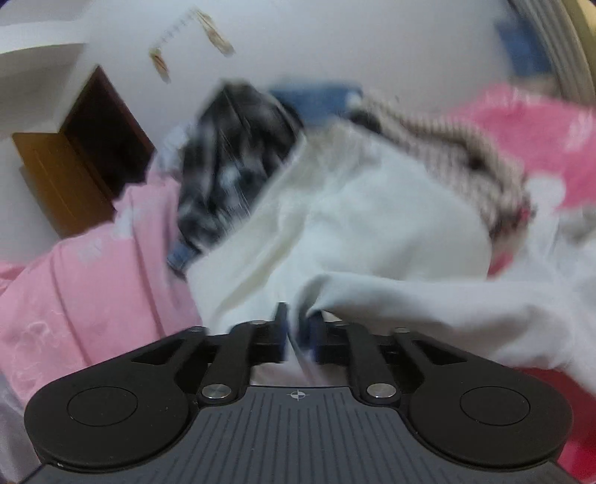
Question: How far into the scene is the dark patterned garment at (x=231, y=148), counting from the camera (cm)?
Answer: The camera is 26.1 cm from the dark patterned garment at (x=231, y=148).

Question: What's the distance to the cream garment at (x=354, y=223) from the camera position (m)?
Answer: It's about 0.203 m away.

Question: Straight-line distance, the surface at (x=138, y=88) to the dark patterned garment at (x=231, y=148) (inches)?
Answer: 63.8 in or so.

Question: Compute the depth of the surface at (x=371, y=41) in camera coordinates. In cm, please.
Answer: The depth is 115.8 cm.

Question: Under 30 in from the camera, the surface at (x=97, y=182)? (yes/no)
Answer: No.

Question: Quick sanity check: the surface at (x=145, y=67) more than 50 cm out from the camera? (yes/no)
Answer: Yes.

